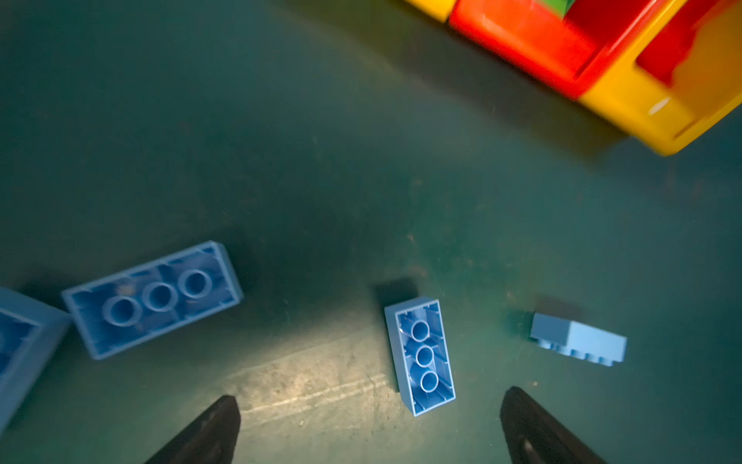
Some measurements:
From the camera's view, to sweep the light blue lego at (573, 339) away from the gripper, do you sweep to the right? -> Yes
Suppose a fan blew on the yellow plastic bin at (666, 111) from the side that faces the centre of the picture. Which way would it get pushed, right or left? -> Right
